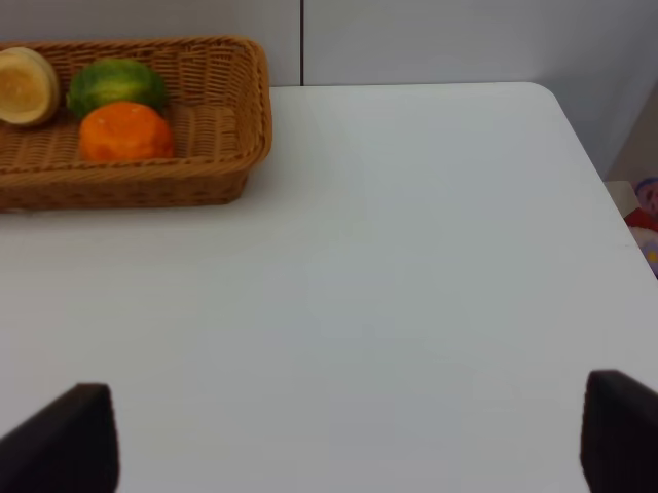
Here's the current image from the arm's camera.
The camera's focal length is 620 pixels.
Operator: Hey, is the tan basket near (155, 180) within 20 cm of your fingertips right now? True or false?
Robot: False.
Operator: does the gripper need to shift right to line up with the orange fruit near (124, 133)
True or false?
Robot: False.
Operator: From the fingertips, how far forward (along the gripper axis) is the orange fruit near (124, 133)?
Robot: 15.8 in.
